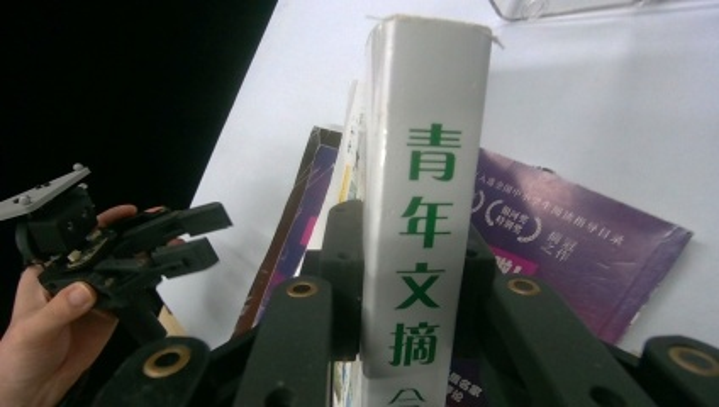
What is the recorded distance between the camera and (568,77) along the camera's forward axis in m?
0.204

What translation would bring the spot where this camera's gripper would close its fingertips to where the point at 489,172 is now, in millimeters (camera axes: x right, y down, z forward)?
(61, -24, 85)

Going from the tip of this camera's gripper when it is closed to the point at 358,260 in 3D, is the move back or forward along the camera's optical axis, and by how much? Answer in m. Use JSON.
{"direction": "back", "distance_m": 0.034}

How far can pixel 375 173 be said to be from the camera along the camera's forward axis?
0.221 feet

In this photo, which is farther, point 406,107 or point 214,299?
point 214,299

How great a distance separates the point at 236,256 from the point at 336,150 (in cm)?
17.6

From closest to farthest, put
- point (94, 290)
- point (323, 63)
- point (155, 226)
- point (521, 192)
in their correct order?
point (521, 192), point (94, 290), point (155, 226), point (323, 63)

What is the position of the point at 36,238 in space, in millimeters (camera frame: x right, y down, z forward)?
(-230, 24, 260)

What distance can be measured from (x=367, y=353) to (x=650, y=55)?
0.204 meters

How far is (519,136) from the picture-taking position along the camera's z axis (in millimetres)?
214

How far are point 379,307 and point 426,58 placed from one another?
0.154 ft

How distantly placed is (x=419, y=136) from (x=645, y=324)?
151 mm

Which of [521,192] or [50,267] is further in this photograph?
[50,267]

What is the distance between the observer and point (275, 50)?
47.5cm

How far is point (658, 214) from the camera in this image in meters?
0.159

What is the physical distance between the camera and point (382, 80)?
63 mm

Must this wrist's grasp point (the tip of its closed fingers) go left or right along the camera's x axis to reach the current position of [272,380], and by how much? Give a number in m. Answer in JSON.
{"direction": "left", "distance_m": 0.021}

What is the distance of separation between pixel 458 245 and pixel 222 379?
49 millimetres

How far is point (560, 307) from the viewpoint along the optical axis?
0.066 metres

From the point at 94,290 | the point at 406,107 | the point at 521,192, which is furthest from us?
the point at 94,290

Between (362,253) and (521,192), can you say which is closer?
(362,253)

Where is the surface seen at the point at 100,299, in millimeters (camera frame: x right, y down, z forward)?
(-180, 66, 255)

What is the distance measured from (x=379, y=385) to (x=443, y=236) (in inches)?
1.35

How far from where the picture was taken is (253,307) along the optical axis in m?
0.325

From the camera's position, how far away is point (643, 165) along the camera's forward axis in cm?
16.8

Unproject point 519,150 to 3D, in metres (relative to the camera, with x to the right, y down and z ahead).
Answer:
(0.092, -0.031, 0.211)

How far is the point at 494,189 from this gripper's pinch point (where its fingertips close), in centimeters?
10.2
